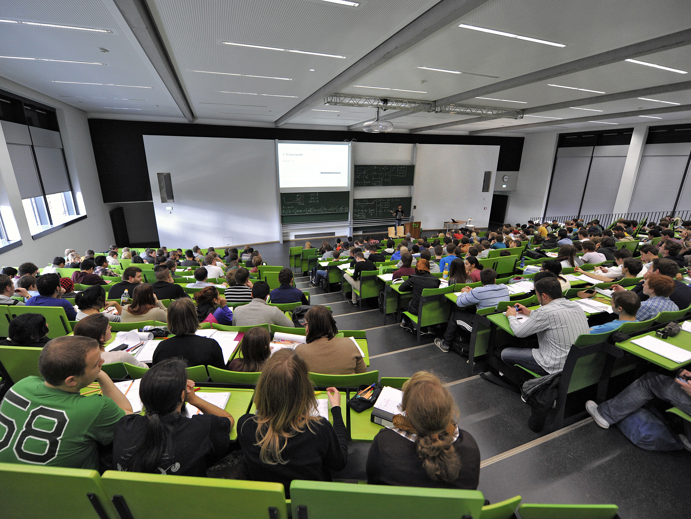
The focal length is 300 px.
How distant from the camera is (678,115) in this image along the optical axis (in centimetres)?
1049

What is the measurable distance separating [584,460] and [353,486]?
92.0 inches

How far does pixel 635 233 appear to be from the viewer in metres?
8.97

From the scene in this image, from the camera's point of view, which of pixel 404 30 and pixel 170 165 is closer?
pixel 404 30

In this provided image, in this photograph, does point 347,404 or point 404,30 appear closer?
point 347,404

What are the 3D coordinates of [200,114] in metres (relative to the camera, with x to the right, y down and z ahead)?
(-4.75, -4.70, 9.52)

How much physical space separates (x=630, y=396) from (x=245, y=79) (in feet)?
23.8

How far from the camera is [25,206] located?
6.48m

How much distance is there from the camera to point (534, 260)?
5.68 m

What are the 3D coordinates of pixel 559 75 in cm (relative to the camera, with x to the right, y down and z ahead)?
(399, -345, 581)

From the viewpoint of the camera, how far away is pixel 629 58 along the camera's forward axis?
4942 millimetres

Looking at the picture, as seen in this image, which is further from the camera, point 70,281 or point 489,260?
point 489,260

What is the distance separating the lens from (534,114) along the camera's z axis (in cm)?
1029

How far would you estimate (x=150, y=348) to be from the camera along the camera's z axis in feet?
8.04

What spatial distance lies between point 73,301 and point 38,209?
5.50 m

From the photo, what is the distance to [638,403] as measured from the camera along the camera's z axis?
8.60 feet

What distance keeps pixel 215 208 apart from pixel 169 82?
562 cm

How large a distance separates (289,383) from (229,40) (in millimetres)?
4791

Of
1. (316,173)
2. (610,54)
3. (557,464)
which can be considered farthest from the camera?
(316,173)

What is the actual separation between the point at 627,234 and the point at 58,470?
1202 centimetres

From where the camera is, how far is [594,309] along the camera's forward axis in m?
3.37

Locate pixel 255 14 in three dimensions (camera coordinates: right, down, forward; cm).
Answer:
(-107, -288, 348)

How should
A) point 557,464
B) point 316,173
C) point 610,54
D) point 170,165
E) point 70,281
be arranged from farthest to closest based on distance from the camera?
point 316,173, point 170,165, point 610,54, point 70,281, point 557,464
